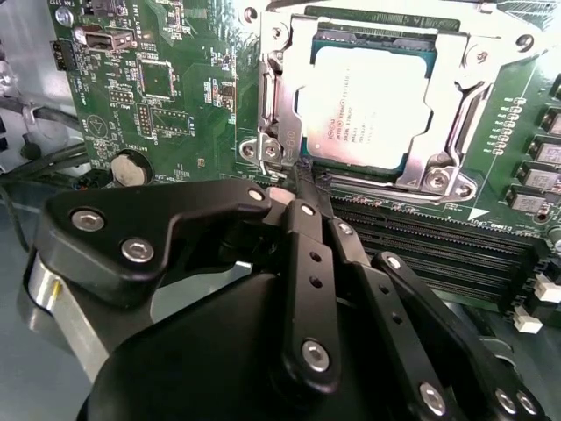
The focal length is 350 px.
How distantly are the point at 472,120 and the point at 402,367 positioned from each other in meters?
0.097

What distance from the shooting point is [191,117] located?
16.2cm

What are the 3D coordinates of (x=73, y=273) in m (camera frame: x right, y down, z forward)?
(-0.040, 0.013, 0.067)

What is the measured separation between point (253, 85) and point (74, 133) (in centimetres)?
13.2

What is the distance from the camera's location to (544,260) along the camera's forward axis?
0.135 meters

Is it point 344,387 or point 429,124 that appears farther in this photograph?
point 429,124

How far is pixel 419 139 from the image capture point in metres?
0.131

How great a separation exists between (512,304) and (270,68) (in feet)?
0.470

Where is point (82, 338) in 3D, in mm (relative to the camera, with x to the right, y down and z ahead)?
(-37, 25, 65)

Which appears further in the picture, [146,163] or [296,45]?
[146,163]

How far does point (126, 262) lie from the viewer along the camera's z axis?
0.067m

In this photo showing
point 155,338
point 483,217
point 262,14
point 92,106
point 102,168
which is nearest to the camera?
point 155,338

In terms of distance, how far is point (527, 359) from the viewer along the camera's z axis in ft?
0.503

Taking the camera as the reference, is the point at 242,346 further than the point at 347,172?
No

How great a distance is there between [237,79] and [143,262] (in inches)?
3.98

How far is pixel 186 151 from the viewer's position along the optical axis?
172mm

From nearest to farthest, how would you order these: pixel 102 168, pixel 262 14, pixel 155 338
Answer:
pixel 155 338, pixel 262 14, pixel 102 168

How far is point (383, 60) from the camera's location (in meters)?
0.120

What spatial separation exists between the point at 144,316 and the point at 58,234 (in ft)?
0.075

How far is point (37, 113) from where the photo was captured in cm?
20.6

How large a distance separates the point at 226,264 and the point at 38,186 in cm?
20.3

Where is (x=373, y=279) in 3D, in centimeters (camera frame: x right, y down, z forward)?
(2.6, 1.9, 9.5)

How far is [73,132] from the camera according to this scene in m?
0.209
